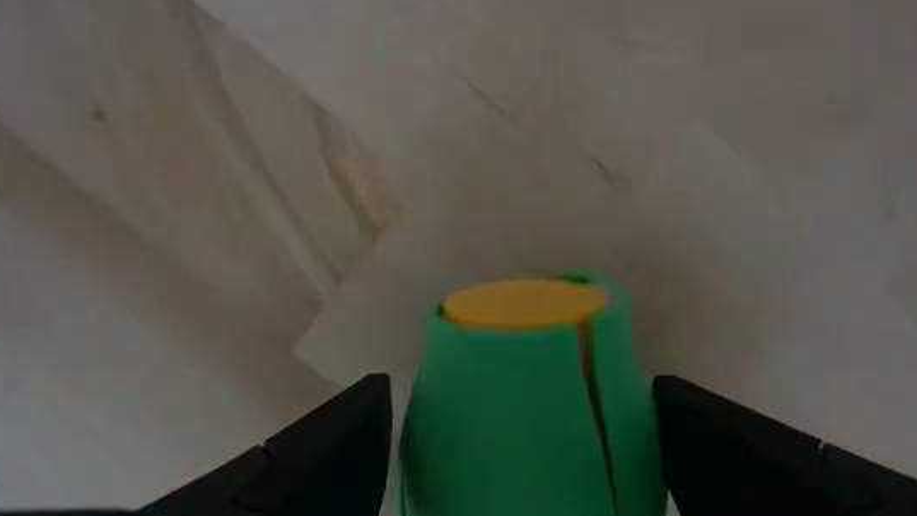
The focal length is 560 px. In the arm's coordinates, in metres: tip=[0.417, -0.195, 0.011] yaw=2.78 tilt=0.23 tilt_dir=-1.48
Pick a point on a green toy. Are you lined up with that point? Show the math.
Green toy: pixel (528, 441)
Spot straight below the gripper: (522, 404)
Gap right in the picture ≈ 0.001 m
Gap up in the picture ≈ 0.000 m
Picture right, in the arm's axes = (cos(yaw), sin(yaw)) = (cos(2.78), sin(2.78)) = (-0.935, 0.354)
Picture up, in the arm's axes = (-sin(yaw), cos(yaw)) = (-0.354, -0.935)
Move = gap right × picture right + gap up × picture up = 0.001 × (-0.935, 0.354) + 0.000 × (-0.354, -0.935) = (-0.001, 0.000) m
Goal = tip + move = (0.417, -0.195) + (-0.001, 0.000) = (0.416, -0.195) m
Length of the move = √((-0.001)² + 0.000²) = 0.001 m
Lined up (within 0.02 m)? 0.001 < 0.02, so yes
